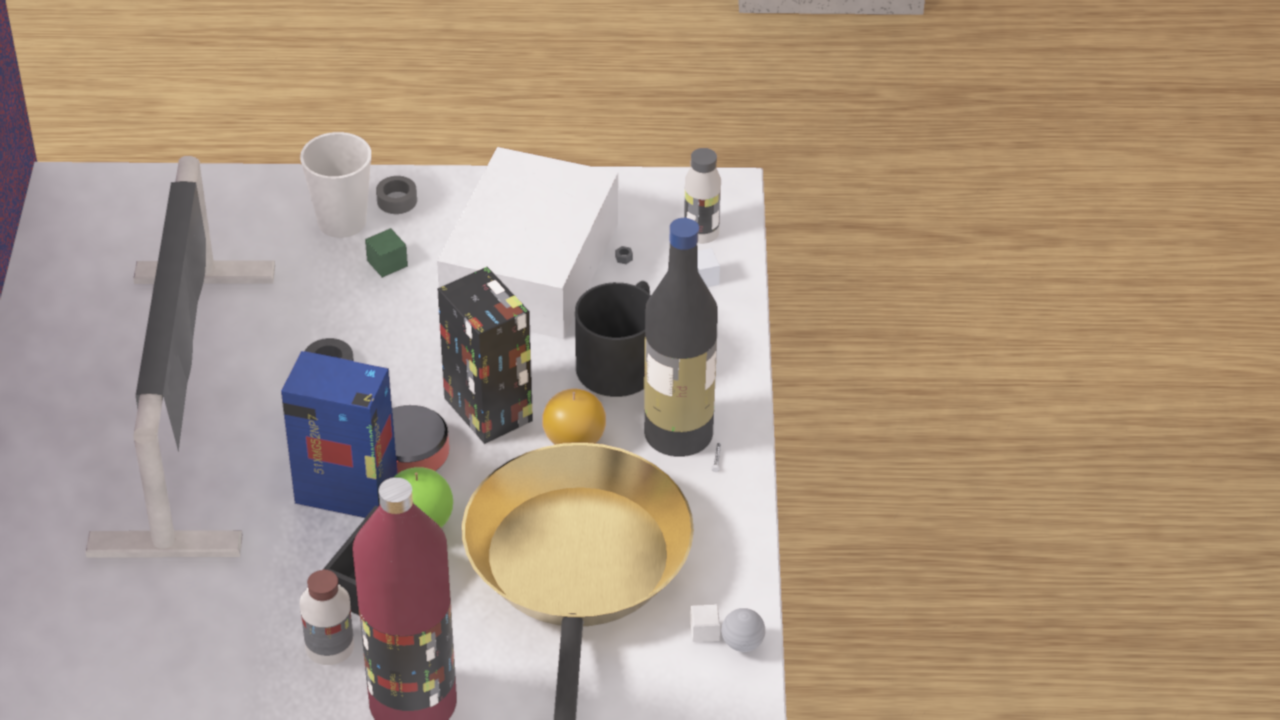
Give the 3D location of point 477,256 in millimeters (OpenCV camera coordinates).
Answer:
(-183, -116, 3029)

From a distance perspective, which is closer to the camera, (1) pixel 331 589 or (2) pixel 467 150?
(1) pixel 331 589

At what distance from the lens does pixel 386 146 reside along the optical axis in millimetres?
4735

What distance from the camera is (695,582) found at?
2798mm

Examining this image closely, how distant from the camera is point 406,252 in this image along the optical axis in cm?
311.8

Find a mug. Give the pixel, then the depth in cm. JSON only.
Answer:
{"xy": [611, 338], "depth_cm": 292.6}

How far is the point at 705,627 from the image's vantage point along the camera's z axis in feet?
8.94

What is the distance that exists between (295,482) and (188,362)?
0.568 feet

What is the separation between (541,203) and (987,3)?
7.041 feet

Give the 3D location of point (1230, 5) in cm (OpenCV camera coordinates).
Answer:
(110.4, -66.3, 504.1)

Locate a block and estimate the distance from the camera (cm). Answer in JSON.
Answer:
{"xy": [705, 623], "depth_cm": 272.4}

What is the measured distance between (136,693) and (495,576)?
38.4 centimetres

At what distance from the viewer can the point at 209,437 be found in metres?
2.94

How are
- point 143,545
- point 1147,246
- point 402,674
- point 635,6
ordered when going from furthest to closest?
point 635,6 > point 1147,246 > point 143,545 > point 402,674

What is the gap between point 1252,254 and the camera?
4554 mm

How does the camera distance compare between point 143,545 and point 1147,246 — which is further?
point 1147,246

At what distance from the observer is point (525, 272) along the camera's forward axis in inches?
118.54

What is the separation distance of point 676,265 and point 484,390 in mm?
269

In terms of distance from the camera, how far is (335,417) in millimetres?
2755
